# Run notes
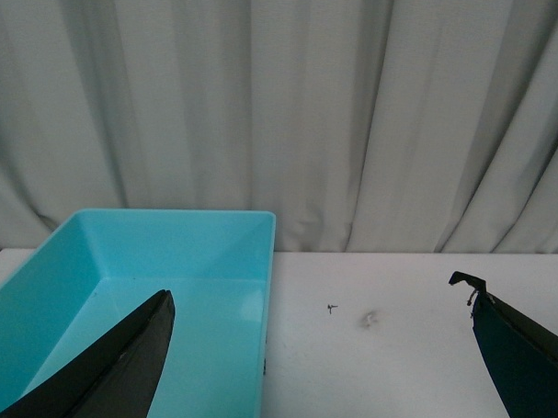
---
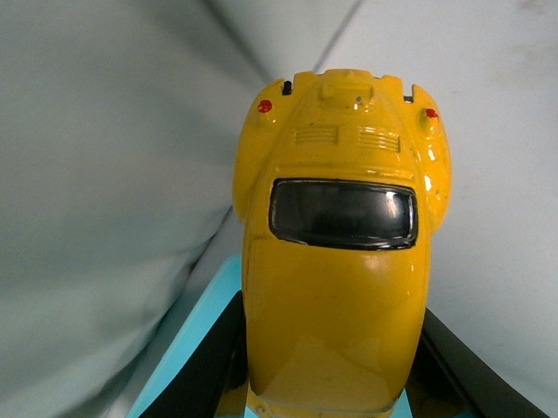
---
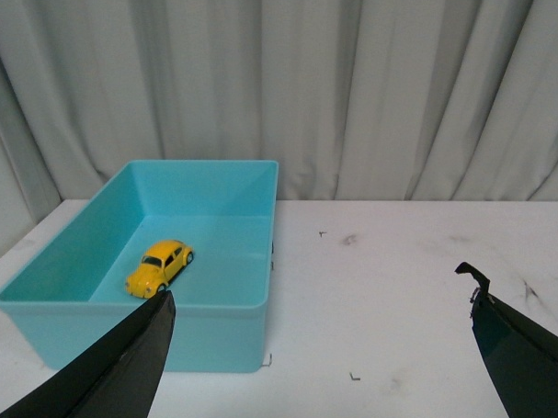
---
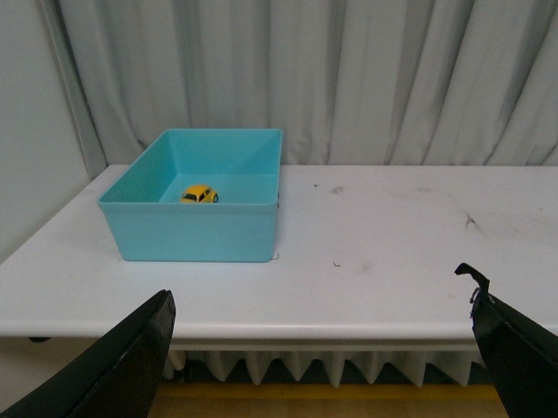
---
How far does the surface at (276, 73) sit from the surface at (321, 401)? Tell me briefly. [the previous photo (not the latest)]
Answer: About 43.3 cm apart.
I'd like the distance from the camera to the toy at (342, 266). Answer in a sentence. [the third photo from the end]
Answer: It's roughly 6.6 cm from the lens.
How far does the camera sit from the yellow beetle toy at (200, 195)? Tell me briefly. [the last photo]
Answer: Depth: 61.9 cm.
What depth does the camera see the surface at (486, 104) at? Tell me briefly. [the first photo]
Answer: Looks like 41.3 cm.
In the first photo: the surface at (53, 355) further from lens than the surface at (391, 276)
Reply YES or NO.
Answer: NO
